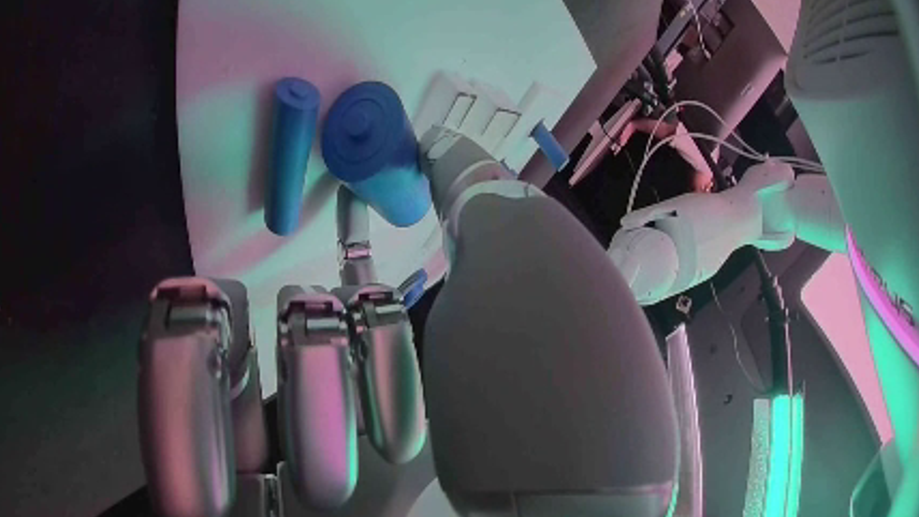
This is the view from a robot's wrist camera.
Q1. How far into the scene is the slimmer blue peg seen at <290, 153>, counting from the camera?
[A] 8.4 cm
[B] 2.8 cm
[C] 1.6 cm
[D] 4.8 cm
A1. [A] 8.4 cm

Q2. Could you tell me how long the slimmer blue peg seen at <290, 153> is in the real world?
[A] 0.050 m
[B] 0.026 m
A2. [A] 0.050 m

